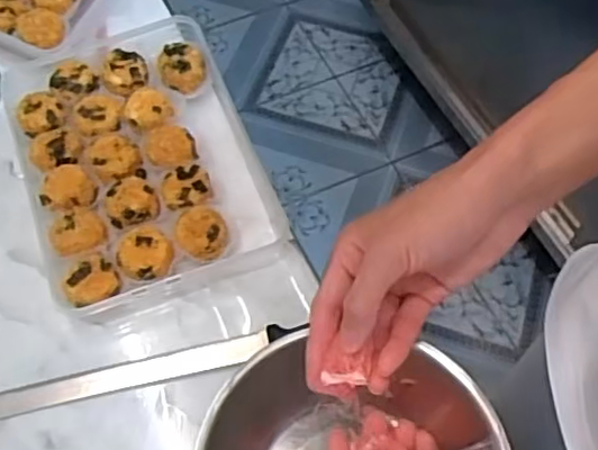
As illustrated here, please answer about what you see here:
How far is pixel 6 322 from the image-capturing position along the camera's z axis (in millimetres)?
617

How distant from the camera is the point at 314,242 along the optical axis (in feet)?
5.053

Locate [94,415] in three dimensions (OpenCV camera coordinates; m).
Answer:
(-0.167, 0.156, 0.577)

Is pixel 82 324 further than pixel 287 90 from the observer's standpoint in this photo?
No

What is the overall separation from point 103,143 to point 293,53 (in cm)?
122.8

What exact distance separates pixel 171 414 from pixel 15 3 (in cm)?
46.9

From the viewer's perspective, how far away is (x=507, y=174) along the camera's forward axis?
0.389m

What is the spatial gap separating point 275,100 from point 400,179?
0.376 metres

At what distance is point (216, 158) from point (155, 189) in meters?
0.076

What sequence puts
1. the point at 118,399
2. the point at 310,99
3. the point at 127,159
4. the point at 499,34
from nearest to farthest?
the point at 118,399
the point at 127,159
the point at 499,34
the point at 310,99

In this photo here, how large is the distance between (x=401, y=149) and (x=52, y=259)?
46.55 inches

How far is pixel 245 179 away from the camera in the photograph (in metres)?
0.692

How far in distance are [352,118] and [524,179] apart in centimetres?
136.7

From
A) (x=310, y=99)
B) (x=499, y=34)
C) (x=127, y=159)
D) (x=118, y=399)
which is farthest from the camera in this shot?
(x=310, y=99)

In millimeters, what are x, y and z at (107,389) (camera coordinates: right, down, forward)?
(-160, 137, 588)

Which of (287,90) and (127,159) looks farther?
(287,90)

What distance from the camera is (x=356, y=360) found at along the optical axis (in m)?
0.408

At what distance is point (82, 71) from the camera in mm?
712

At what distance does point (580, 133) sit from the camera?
38.9 cm

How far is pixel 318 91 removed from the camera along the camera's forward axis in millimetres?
1777

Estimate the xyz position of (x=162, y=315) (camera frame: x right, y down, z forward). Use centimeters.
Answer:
(-12.0, 8.0, 62.1)

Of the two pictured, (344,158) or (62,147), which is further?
(344,158)

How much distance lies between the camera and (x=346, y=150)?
1.691 metres
